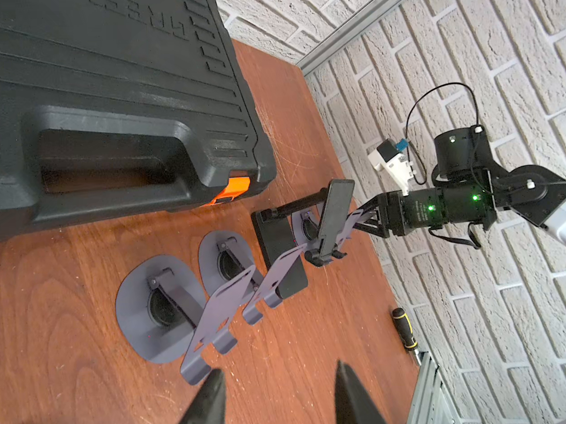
camera depth of pixel <40, 217>: 183 mm
camera depth of pixel <88, 25>: 222 mm
camera depth of pixel <8, 197>: 155 mm
camera depth of pixel <455, 100>: 625 mm
camera depth of pixel <299, 154>: 584 mm
camera depth of pixel <118, 309>: 247 mm
Euclidean distance pixel <8, 197> to pixel <40, 217>: 31 mm
camera-to-pixel <376, 316> distance: 598 mm
